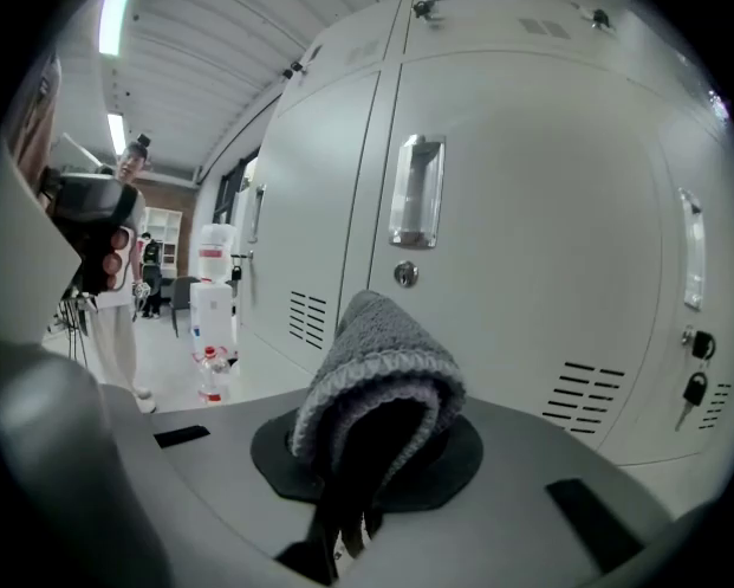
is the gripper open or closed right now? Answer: Looks closed, gripping a grey cloth
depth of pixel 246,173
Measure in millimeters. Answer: 2115 mm
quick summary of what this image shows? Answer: A fisheye wrist view of dark gripper jaws at a folded grey cloth on a grey surface, with light grey metal lockers ahead and a person standing in the room to the left.
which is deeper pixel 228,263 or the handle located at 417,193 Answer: pixel 228,263
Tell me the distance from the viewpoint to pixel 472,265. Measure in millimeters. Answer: 119 mm
